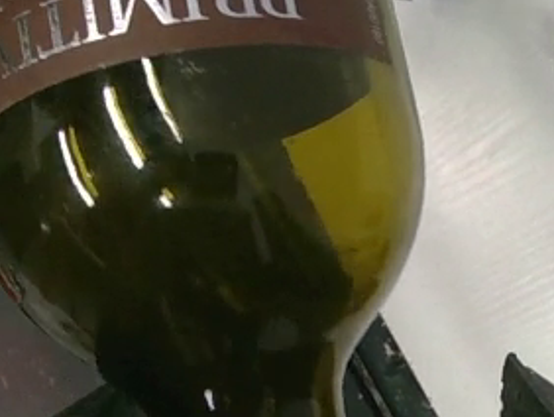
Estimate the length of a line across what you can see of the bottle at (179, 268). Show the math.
Actual size ~ 6.0 cm
Edges: (9, 289), (411, 240)
Size in pixels = sqrt((411 - 9)**2 + (289 - 240)**2) = 405 px
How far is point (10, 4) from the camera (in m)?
0.101
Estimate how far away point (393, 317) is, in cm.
42.0
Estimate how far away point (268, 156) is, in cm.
10.0
